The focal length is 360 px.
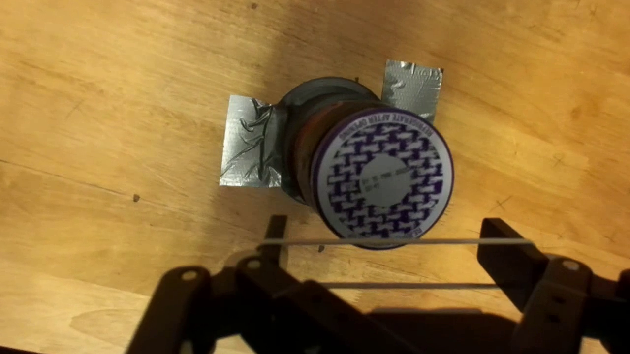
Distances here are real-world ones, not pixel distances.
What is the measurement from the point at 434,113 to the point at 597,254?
224 mm

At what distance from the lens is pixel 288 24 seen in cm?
26.6

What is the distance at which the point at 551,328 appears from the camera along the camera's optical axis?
0.081m

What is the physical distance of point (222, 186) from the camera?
11.15 inches

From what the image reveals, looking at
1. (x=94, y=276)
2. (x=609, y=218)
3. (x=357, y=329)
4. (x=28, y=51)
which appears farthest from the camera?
(x=609, y=218)

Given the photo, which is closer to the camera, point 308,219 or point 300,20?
point 300,20

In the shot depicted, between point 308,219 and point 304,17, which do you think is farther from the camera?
point 308,219

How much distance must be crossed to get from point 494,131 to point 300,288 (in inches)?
10.73

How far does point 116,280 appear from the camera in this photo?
11.25 inches

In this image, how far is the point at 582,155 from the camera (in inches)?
12.80

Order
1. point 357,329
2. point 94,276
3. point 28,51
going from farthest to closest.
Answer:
1. point 94,276
2. point 28,51
3. point 357,329

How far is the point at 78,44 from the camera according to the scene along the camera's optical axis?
0.814 ft

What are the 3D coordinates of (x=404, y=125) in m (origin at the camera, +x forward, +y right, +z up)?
(0.154, 0.037, 0.023)

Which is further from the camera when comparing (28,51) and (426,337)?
(28,51)

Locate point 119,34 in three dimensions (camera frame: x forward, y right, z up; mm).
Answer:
(250, -137, 101)

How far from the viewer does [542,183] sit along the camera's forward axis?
326 mm

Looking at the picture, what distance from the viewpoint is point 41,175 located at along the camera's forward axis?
0.262 metres

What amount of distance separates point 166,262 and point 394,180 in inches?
8.40

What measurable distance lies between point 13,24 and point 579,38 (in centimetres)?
42.4

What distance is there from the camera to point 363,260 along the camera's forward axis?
1.040ft

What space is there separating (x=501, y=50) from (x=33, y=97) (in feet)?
1.156

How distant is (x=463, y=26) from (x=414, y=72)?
2.05 inches

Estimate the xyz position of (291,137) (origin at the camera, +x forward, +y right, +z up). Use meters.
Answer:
(0.253, -0.018, 0.029)
